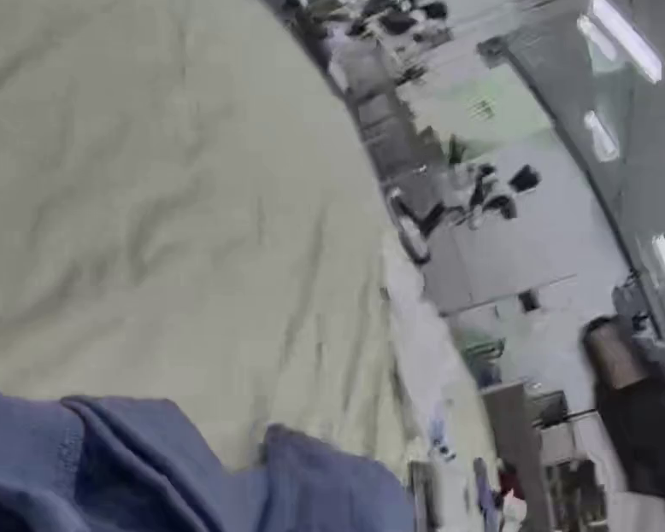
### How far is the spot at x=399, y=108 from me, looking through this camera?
It's about 4927 mm away.

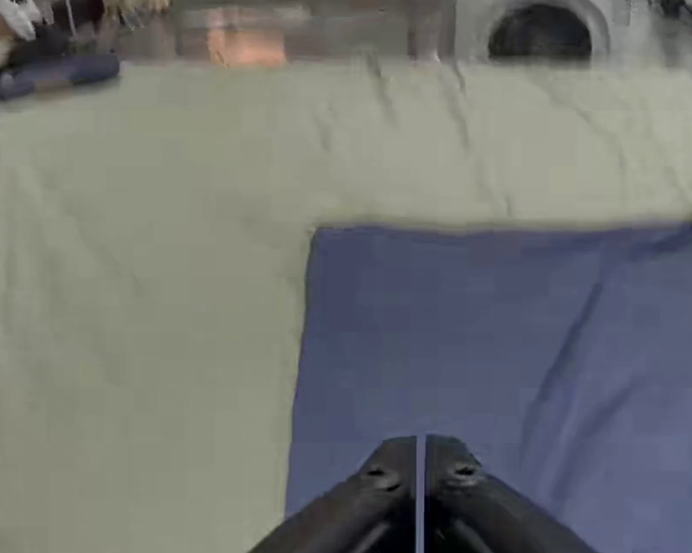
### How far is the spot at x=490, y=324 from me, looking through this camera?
It's about 364 mm away.

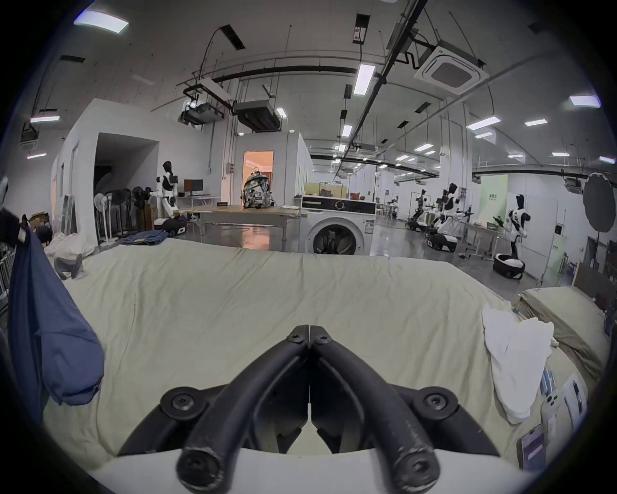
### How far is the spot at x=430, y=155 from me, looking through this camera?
It's about 6028 mm away.

